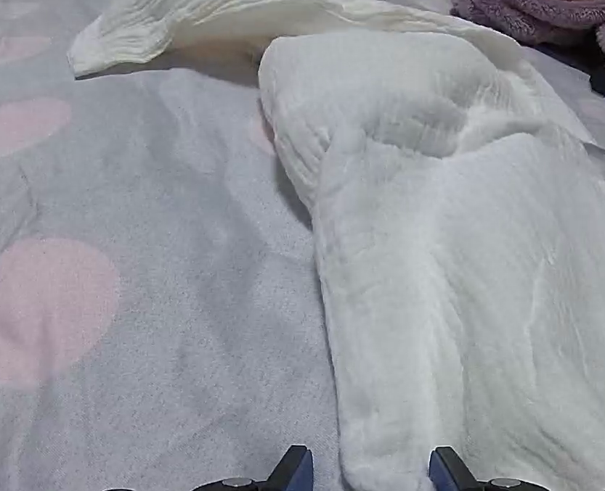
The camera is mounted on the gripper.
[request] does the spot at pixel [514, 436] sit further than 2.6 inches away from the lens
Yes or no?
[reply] yes
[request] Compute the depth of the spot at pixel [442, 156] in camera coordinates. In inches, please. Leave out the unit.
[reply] 10.0
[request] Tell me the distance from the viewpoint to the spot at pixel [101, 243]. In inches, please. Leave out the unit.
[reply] 8.8
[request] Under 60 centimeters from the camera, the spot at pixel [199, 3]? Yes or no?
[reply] yes
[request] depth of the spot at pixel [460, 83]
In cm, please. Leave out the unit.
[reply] 28.4
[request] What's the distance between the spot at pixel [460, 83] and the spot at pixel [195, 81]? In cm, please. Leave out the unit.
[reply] 17.5
